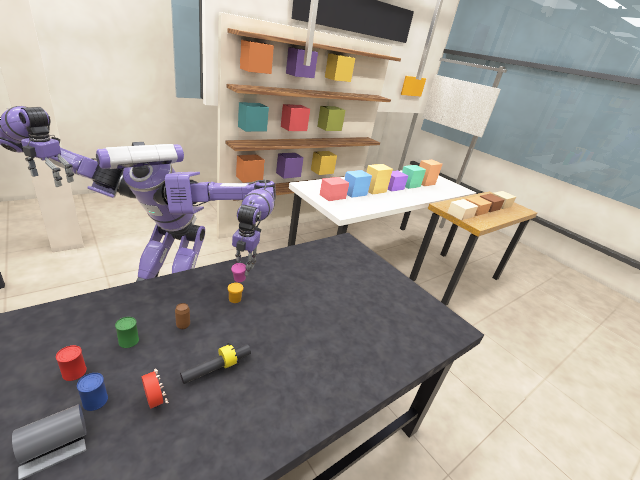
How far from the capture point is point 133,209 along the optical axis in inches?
142.81

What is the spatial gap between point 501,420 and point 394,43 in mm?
3463

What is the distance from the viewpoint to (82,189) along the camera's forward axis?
12.185 feet

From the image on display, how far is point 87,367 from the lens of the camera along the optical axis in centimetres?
113.7

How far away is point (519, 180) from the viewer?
170.89 inches

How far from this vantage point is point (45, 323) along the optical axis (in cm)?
126.0

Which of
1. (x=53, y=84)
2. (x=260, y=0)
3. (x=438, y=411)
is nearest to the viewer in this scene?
(x=438, y=411)

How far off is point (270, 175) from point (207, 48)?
3.937 feet

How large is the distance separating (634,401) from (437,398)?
1.51 m

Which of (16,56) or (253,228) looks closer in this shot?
(253,228)

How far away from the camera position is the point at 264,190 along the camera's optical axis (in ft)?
4.72

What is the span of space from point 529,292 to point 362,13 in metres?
3.13

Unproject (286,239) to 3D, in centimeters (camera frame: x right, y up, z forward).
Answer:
(-35.1, 0.5, 359.6)

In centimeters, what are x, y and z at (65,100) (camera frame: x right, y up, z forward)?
(-242.2, 132.7, 326.2)

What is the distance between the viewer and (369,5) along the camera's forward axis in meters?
3.11

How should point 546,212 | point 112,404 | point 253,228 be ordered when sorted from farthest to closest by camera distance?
point 546,212 > point 253,228 > point 112,404

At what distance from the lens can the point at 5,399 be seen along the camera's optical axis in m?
1.01

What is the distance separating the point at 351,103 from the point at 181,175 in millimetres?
2485

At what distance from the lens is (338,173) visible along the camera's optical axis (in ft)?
12.86

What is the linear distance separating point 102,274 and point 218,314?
1.80m

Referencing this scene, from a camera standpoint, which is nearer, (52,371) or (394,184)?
(52,371)

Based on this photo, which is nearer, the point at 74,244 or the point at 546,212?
the point at 74,244

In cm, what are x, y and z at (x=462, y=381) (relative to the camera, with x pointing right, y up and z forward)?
(97.8, -97.1, 235.2)
